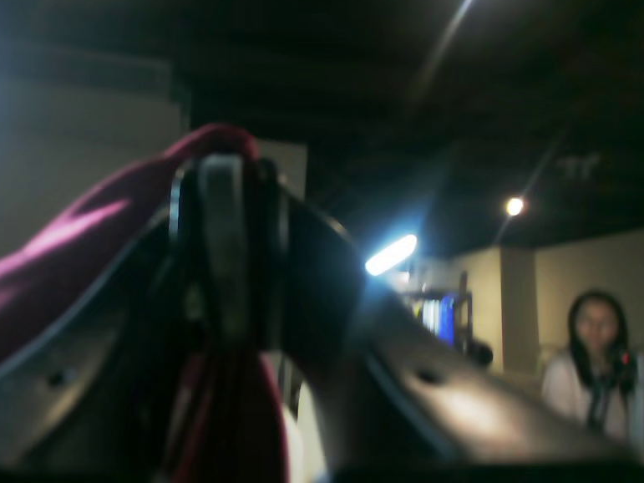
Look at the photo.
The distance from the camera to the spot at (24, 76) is 90 inches.
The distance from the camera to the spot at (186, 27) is 83 inches.
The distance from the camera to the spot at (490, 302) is 159 inches.
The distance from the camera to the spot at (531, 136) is 114 inches.
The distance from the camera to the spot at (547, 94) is 101 inches.
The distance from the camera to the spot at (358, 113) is 106 inches.
